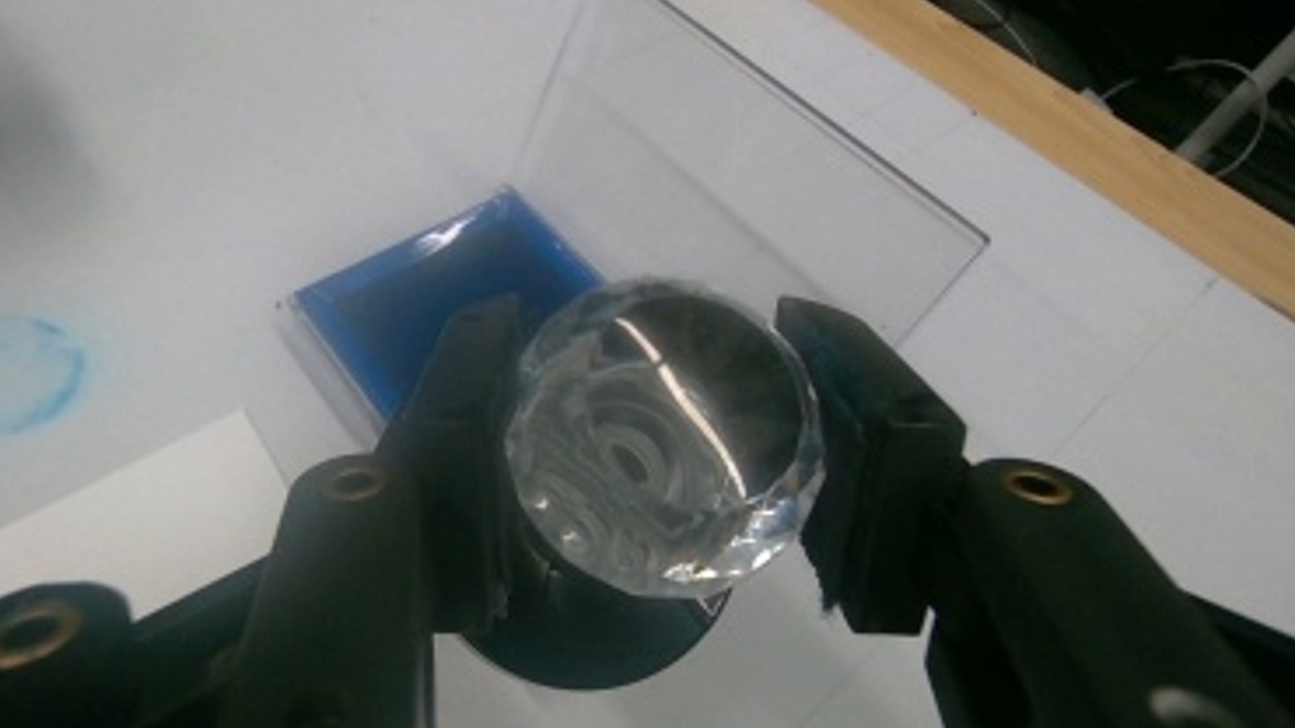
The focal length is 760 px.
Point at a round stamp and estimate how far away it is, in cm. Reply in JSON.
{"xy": [659, 460], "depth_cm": 8.5}
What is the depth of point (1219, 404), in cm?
27.0
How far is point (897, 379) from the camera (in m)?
0.085
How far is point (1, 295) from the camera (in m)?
0.241
